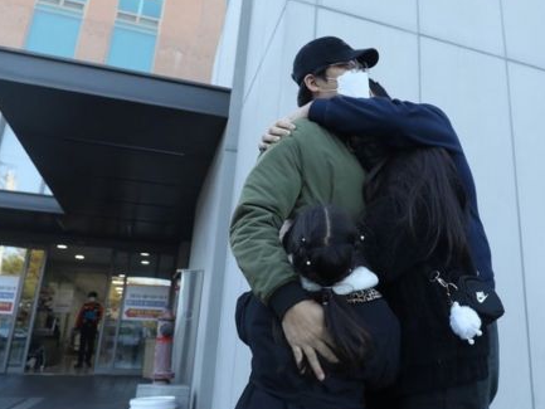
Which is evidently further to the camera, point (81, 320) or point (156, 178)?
point (81, 320)

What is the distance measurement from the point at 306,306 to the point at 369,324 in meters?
0.17

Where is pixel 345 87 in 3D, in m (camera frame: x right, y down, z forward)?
(0.24, -0.39, 1.55)

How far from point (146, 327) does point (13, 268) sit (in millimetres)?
3328

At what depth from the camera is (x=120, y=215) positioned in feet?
34.1

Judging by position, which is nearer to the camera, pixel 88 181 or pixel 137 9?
pixel 88 181

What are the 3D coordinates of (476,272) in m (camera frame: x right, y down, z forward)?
(0.56, 0.19, 1.26)

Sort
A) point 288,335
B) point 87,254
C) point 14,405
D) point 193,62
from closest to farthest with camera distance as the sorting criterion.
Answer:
point 288,335, point 14,405, point 87,254, point 193,62

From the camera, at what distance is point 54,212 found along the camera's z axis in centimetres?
1001

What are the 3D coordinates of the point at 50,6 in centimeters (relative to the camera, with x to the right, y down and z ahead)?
(-679, -610, 1543)

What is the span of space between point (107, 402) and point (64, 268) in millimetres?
5806

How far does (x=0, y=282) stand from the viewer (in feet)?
37.4

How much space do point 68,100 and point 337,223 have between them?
16.4ft

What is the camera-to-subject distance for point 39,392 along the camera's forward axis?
8.44 meters

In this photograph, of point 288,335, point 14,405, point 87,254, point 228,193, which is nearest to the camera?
point 288,335

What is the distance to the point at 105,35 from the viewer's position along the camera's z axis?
49.7 feet

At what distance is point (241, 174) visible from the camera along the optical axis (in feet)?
13.9

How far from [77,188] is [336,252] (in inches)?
331

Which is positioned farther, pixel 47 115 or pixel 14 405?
pixel 14 405

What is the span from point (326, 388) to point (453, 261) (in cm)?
47

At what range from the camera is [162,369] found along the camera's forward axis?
236 inches

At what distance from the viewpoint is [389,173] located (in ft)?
4.44

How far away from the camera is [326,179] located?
1.36 m
